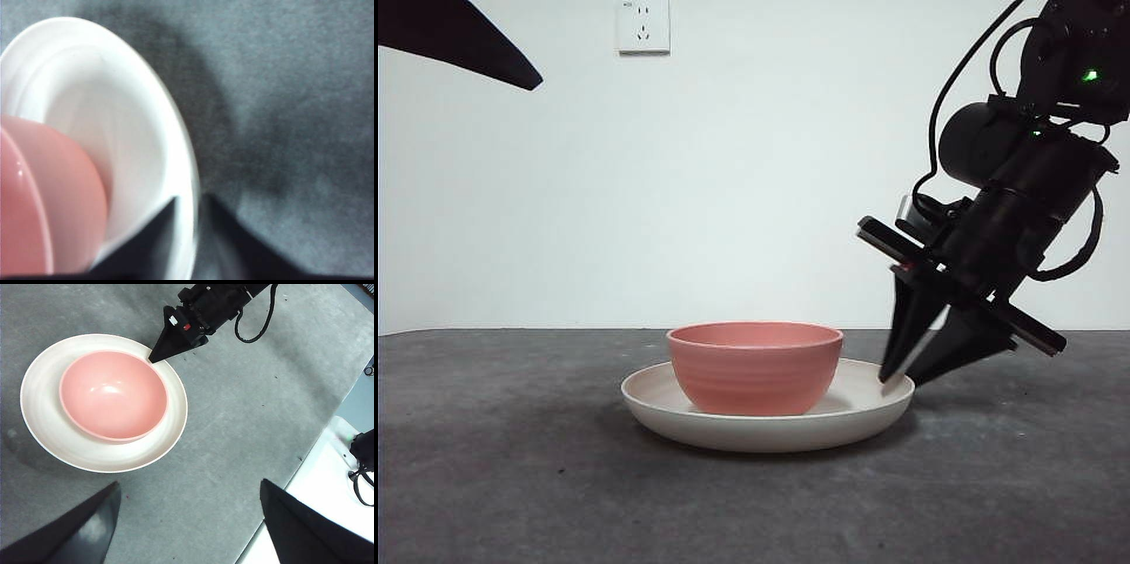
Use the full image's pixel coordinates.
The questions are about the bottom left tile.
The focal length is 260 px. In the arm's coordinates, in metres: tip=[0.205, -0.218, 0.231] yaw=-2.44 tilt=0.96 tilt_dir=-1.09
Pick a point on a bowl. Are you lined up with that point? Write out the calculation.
Bowl: at (110, 395)
Spot straight below the gripper: (136, 549)
Offset right in the image ≈ -0.056 m
Offset up in the image ≈ 0.188 m
Image right, in the arm's axes = (cos(yaw), sin(yaw)) = (cos(-2.44), sin(-2.44)) = (-0.764, -0.645)
Image up, in the arm's axes = (-sin(yaw), cos(yaw)) = (0.645, -0.764)
Move = offset right × image right + offset up × image up = -0.056 × (-0.764, -0.645) + 0.188 × (0.645, -0.764) = (0.164, -0.108) m
New position = tip + move = (0.205, -0.218) + (0.164, -0.108) = (0.369, -0.326) m
Distance to move = √(0.164² + (-0.108)²) = 0.196 m
Lined up (within 0.02 m)? 0.196 ≥ 0.02, so no
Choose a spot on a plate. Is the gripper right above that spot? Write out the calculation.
Plate: at (169, 424)
Spot straight below the gripper: (136, 549)
Offset right in the image ≈ 0.023 m
Offset up in the image ≈ 0.147 m
Image right, in the arm's axes = (cos(yaw), sin(yaw)) = (cos(-2.44), sin(-2.44)) = (-0.764, -0.645)
Image up, in the arm's axes = (-sin(yaw), cos(yaw)) = (0.645, -0.764)
Move = offset right × image right + offset up × image up = 0.023 × (-0.764, -0.645) + 0.147 × (0.645, -0.764) = (0.077, -0.127) m
New position = tip + move = (0.205, -0.218) + (0.077, -0.127) = (0.282, -0.345) m
Distance to move = √(0.077² + (-0.127)²) = 0.149 m
Lined up (within 0.02 m)? 0.149 ≥ 0.02, so no
